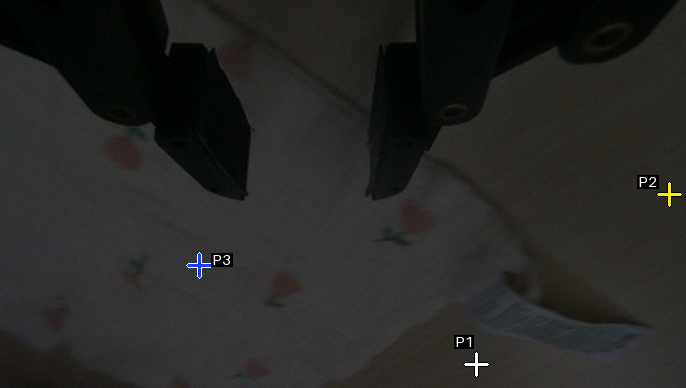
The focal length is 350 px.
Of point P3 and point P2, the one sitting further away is point P3.
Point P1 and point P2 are 5 inches apart.
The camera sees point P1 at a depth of 8 inches.
